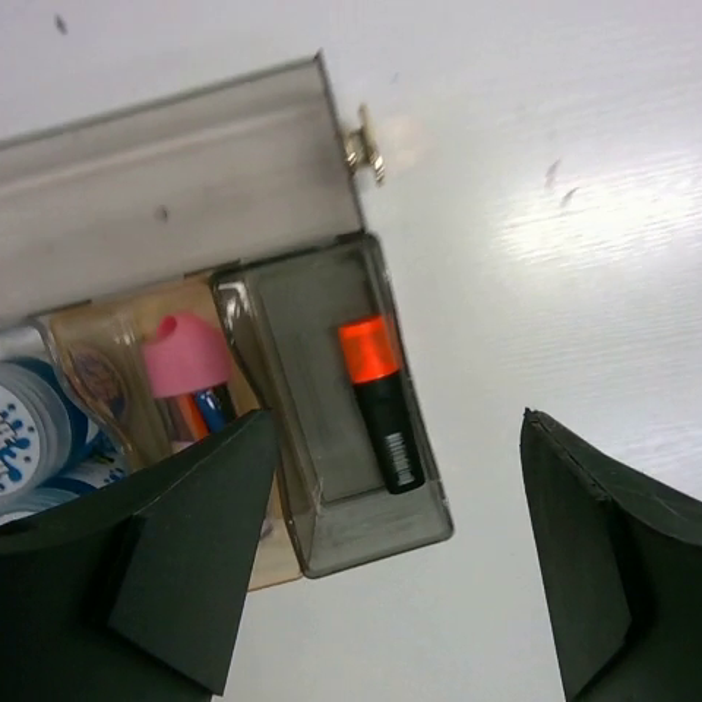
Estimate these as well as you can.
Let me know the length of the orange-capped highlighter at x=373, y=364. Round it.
0.10 metres

